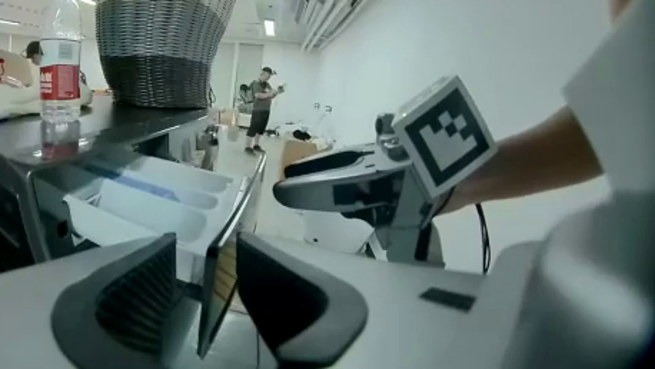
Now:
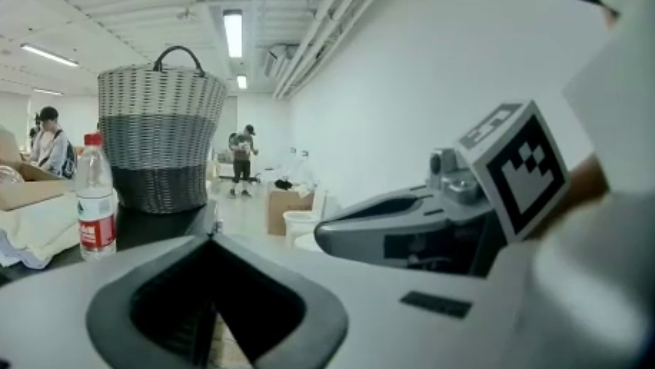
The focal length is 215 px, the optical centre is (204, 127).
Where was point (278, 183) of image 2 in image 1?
[295, 133]
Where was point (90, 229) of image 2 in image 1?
[48, 76]
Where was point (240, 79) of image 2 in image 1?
[268, 24]
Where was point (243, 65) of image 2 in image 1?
[272, 8]
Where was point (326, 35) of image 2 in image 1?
out of view
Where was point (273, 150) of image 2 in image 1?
[296, 104]
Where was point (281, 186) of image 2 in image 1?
[298, 136]
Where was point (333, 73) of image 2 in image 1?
[367, 22]
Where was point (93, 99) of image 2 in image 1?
hidden
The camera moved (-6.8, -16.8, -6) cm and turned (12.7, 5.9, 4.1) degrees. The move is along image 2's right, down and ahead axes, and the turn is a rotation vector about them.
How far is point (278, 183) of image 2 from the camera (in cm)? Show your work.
Same point in image 1: (295, 133)
Lens distortion: small
With the camera's turn undone = (295, 133) rotated by (-12.7, -5.9, -4.1) degrees = (274, 175)
Parallax in y = 175 − 183 = -8 px, too small to triangulate
Estimated depth ≈ 295.9 cm
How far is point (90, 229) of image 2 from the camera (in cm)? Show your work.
Same point in image 1: (48, 76)
Lens distortion: too large to triangulate
Estimated depth ≈ 31.1 cm
